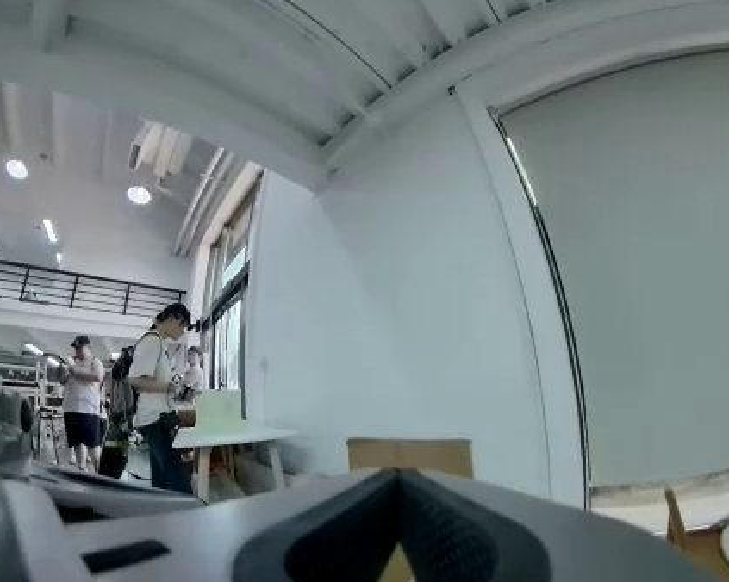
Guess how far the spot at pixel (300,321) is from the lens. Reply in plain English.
The depth is 5.5 ft.

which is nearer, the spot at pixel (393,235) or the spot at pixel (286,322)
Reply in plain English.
The spot at pixel (393,235) is closest.

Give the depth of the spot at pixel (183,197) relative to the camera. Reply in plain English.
Maybe 16.9 ft.

